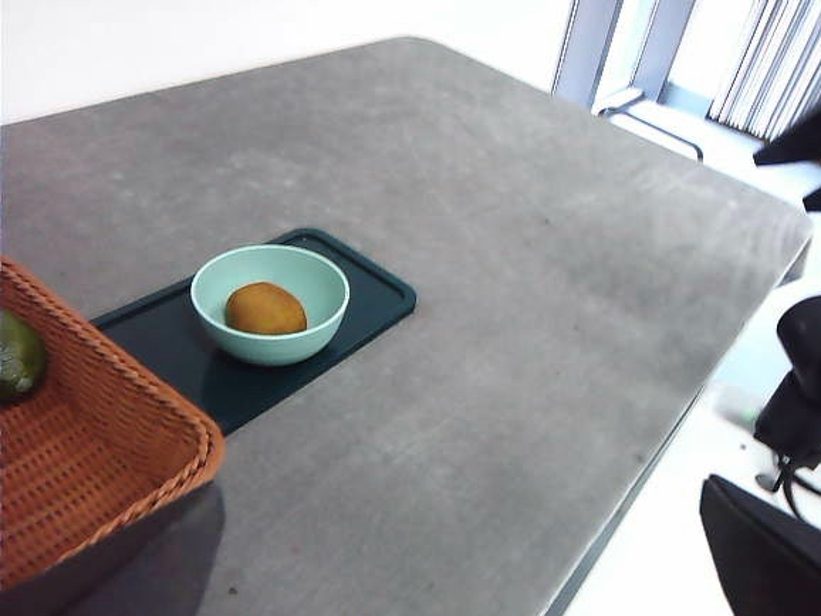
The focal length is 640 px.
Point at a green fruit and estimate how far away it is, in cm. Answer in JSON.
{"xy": [23, 358], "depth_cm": 43.1}
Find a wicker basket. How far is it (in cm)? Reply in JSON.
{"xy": [105, 446], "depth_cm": 44.2}
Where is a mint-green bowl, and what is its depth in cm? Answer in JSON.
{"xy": [298, 270], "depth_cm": 57.0}
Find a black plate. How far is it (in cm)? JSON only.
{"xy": [159, 330], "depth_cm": 54.1}
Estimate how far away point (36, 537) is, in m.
0.38
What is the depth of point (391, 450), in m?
0.49
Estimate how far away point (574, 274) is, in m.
0.71
